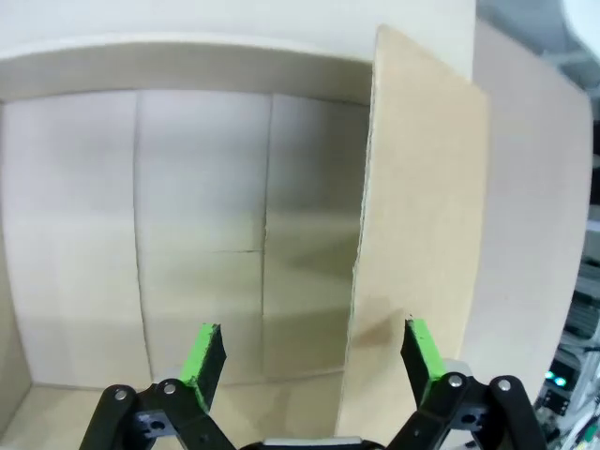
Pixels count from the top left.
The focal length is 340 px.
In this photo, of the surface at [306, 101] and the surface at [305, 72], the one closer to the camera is the surface at [305, 72].
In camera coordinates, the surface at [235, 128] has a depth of 24.5 cm.
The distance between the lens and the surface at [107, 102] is 21.2 cm.
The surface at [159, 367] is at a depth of 25.7 cm.
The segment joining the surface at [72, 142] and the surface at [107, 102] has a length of 4.0 cm.
